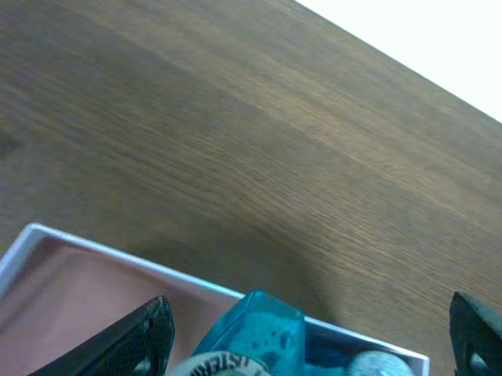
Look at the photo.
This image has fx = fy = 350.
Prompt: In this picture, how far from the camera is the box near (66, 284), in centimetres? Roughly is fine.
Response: approx. 21cm

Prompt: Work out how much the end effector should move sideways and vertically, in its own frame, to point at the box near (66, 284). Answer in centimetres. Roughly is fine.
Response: left by 15cm / down by 7cm

